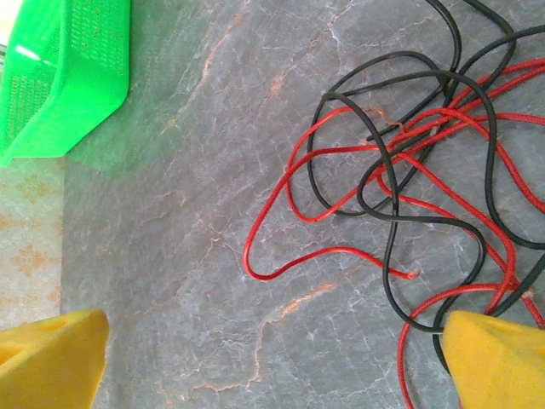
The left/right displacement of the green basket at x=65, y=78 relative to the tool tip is 25 cm to the left.
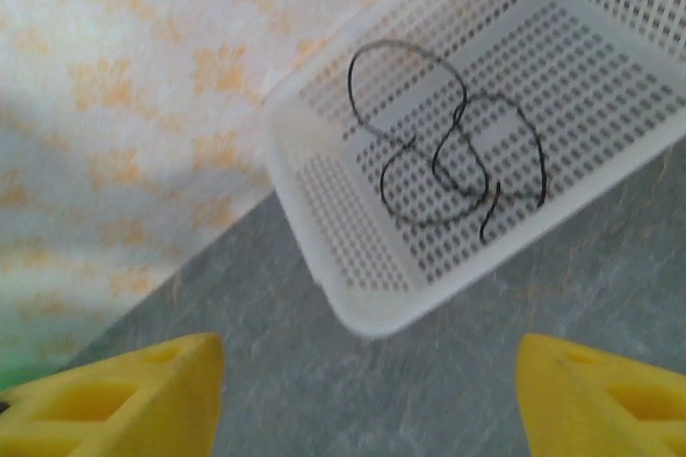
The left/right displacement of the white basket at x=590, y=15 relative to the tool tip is 20 cm to the right.
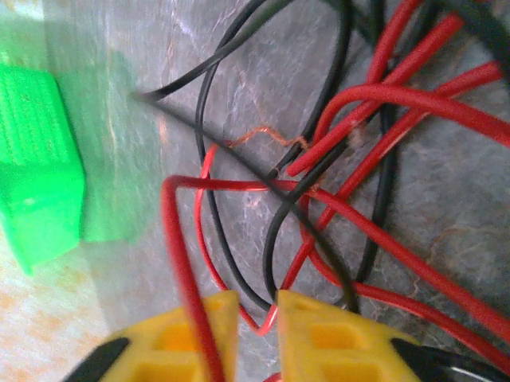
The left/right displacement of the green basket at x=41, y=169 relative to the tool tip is 26 cm to the left.
